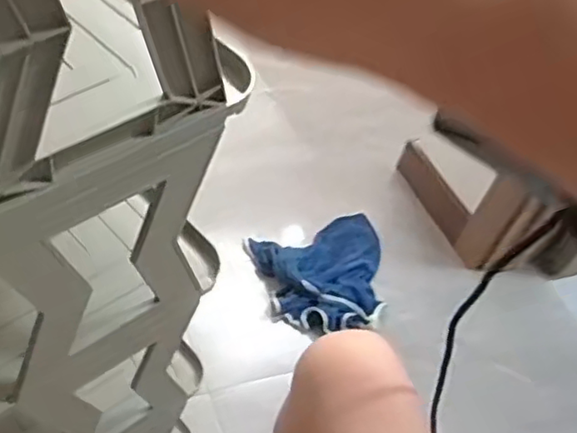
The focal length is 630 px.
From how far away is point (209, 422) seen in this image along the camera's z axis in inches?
35.71

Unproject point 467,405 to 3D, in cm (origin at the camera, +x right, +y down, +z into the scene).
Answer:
(29.8, 32.7, 110.2)

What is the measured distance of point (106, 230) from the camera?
0.518m

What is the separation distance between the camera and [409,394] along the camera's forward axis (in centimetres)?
51.7

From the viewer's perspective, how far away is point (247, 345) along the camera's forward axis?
49.70 inches

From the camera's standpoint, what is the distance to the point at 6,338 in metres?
0.433

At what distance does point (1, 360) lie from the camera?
418 millimetres

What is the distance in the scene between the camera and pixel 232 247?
4.071ft

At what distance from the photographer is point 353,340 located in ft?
1.730

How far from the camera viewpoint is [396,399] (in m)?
0.506

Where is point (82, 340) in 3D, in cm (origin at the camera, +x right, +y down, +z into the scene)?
(-13.9, 8.3, 40.1)

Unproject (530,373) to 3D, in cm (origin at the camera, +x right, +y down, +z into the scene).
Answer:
(37.5, 25.6, 105.6)

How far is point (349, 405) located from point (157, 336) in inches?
6.40
